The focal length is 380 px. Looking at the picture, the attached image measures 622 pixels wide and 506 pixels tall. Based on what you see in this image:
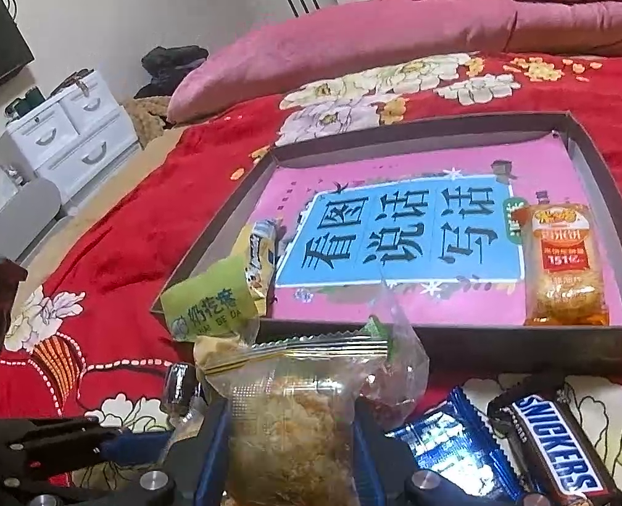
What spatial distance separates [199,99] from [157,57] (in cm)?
162.1

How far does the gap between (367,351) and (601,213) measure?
0.661 ft

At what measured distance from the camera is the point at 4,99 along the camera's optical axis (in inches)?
49.94

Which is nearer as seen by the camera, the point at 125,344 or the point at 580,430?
the point at 580,430

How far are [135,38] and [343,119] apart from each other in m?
2.280

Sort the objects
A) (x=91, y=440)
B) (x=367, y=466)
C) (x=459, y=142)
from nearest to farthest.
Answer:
(x=367, y=466)
(x=91, y=440)
(x=459, y=142)

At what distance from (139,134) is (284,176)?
60.34 inches

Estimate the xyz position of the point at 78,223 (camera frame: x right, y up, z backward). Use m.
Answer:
(-0.439, 0.070, -0.624)

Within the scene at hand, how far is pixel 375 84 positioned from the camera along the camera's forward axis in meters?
0.521

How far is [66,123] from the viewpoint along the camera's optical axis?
4.229 feet

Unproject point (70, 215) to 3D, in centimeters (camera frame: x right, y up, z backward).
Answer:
(-90.5, 17.3, -123.5)

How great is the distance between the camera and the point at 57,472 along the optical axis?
0.428ft

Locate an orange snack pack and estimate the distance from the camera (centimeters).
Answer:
(564, 267), 15.5 centimeters

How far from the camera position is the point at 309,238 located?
0.295 meters

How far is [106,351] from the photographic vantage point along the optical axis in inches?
10.42

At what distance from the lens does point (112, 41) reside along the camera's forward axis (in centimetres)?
182.8

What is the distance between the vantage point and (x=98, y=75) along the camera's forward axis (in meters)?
1.417

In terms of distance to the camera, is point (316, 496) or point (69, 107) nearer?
point (316, 496)

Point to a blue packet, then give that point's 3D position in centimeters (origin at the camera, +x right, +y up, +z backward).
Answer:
(456, 453), at (5.6, -7.3, -12.0)
